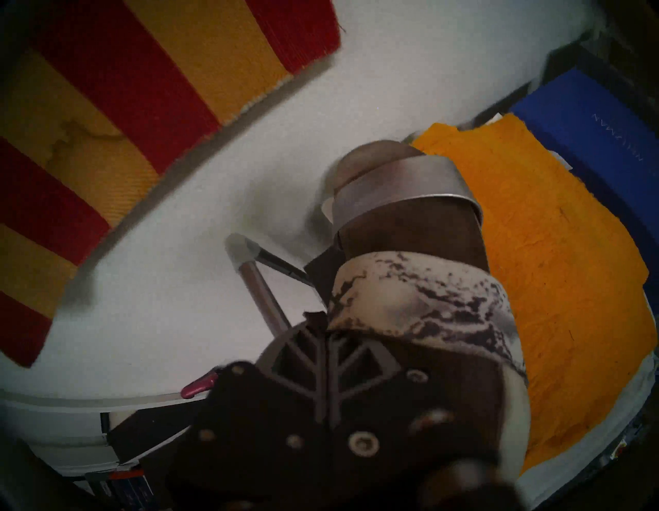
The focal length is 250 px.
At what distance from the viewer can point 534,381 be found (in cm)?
11.9

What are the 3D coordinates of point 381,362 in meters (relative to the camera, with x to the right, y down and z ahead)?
(0.018, 0.036, 0.082)

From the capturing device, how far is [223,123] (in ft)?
0.47

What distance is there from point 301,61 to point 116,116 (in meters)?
0.11

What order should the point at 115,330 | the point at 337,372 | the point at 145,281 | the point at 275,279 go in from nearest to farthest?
the point at 337,372, the point at 145,281, the point at 115,330, the point at 275,279

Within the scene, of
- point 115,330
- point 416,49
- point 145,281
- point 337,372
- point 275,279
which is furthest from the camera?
point 275,279

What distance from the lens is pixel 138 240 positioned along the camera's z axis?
191 mm

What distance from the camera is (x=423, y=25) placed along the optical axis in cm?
17.8

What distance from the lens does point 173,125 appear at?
131 millimetres

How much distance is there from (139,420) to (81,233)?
114.1cm

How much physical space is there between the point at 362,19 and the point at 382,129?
0.11 meters

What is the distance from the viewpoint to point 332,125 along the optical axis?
217 mm

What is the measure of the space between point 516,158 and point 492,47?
0.17 metres

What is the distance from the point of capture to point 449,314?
9.3 cm

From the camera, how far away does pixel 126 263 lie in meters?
0.20

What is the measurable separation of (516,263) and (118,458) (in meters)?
1.56

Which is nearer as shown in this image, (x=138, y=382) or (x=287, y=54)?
(x=287, y=54)

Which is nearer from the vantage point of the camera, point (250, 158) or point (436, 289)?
point (436, 289)

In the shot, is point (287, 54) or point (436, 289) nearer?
point (436, 289)

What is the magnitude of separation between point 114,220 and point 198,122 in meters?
0.08

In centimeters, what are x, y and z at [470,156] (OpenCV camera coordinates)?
(11.7, -7.9, 19.2)

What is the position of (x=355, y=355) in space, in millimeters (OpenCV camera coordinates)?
(10, 37, 89)

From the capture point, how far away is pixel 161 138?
13.3 centimetres
